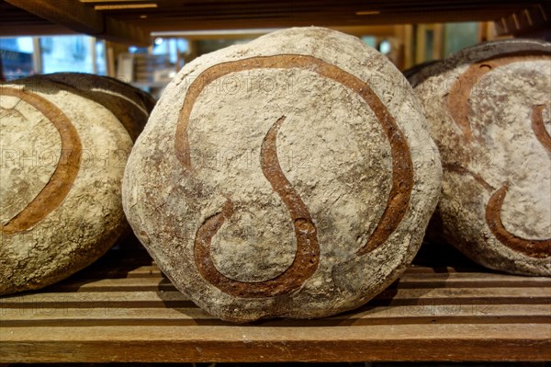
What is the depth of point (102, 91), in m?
0.63
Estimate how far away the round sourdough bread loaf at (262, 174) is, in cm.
43.5
